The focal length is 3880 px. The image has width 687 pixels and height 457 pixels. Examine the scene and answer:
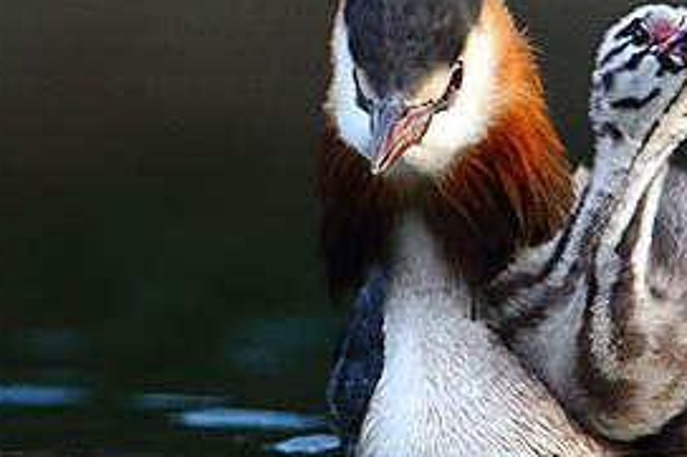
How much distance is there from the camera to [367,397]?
458 inches

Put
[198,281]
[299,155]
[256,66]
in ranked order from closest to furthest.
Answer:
[198,281], [299,155], [256,66]

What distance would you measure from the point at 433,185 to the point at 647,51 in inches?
29.8

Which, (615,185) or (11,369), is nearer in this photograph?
(615,185)

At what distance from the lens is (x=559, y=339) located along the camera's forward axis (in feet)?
36.5

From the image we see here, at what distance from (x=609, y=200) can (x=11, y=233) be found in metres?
6.95

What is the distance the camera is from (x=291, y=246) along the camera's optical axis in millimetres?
17156

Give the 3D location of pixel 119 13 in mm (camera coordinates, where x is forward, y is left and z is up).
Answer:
(27009, 1556, 1495)

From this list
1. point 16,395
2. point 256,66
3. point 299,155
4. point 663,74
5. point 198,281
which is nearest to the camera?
point 663,74

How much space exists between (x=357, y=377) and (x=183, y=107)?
10.6 metres

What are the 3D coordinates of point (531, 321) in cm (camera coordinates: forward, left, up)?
(1119, -54, -27)

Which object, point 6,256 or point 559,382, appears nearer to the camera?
point 559,382

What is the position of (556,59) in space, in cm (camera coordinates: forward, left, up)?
(2360, -130, 103)

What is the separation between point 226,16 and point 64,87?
142 inches

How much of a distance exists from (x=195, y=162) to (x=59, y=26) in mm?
6630

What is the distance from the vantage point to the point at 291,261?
1670 cm

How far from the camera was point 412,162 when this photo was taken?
1099 centimetres

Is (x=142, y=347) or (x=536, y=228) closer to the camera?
(x=536, y=228)

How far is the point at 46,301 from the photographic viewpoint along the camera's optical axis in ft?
50.7

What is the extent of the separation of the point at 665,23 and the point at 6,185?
28.9ft

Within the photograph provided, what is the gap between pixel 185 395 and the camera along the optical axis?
510 inches

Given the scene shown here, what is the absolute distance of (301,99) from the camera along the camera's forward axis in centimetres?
2276

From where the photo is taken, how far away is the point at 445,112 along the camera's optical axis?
1092 centimetres
